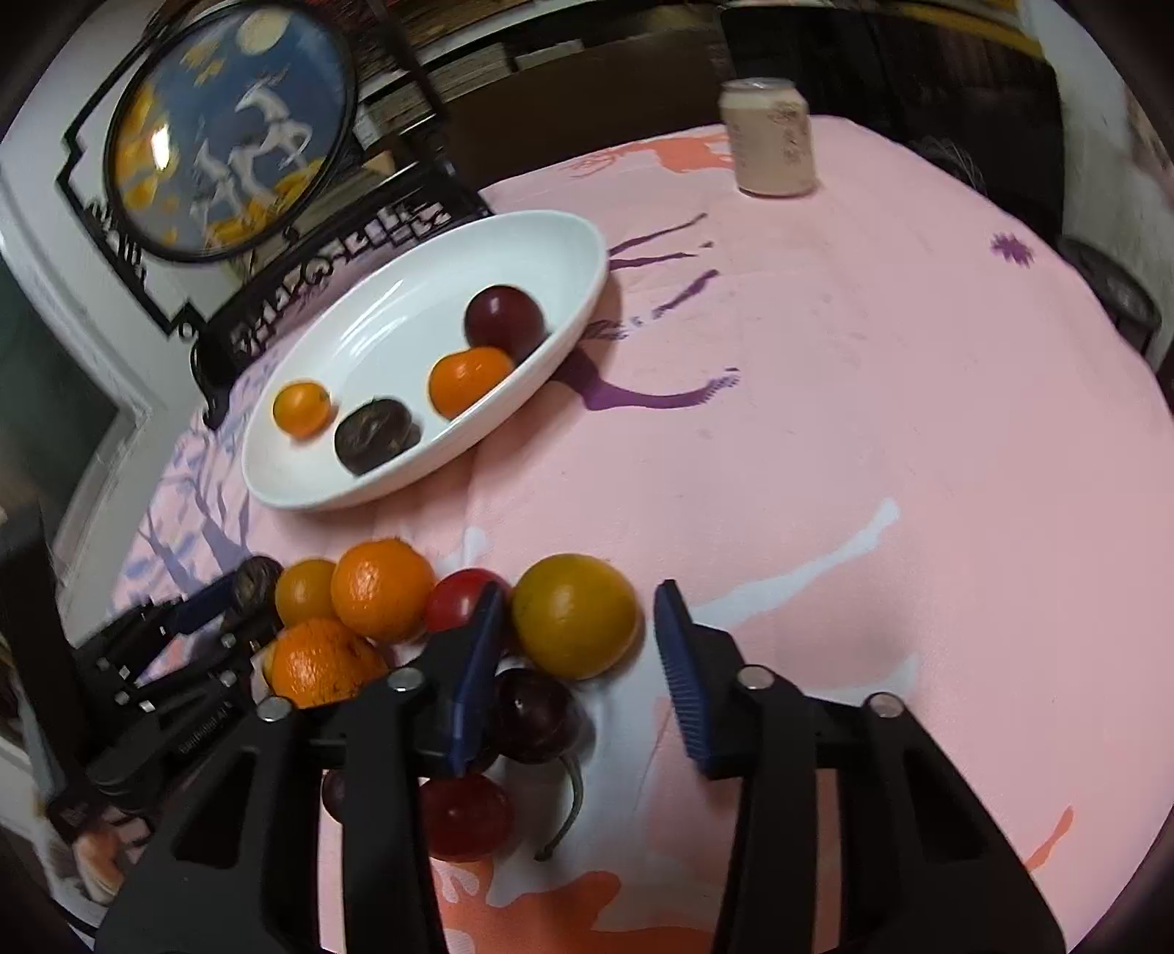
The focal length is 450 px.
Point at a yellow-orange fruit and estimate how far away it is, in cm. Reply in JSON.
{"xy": [574, 615], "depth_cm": 11.3}
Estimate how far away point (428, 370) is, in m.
0.250
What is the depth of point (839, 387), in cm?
15.7
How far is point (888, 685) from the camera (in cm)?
9.5
